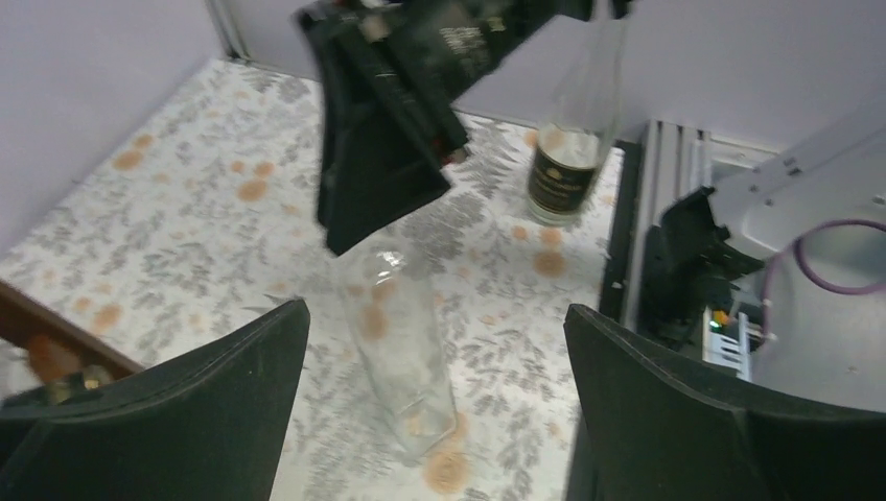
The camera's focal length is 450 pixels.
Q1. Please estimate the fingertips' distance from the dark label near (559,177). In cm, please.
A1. approximately 38.7 cm

